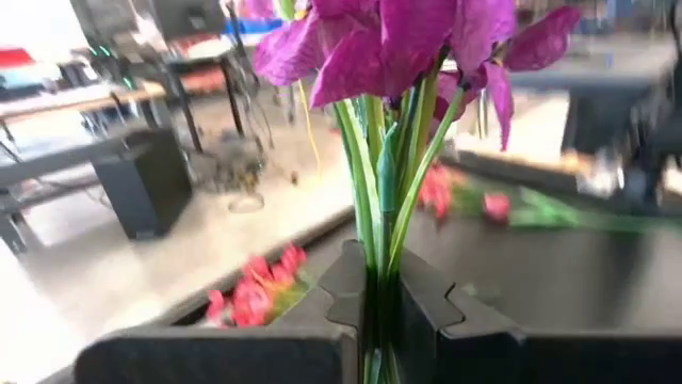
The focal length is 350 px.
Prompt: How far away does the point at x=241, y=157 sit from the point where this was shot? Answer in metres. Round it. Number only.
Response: 3.2

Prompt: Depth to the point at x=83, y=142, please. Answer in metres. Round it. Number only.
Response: 2.2

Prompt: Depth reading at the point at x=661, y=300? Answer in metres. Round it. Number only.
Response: 0.4

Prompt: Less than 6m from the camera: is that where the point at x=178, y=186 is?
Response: yes

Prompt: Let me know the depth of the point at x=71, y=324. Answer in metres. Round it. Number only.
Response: 1.6

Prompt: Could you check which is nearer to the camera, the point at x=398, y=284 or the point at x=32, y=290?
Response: point at x=398, y=284

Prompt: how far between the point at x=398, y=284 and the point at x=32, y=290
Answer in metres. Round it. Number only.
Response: 2.4

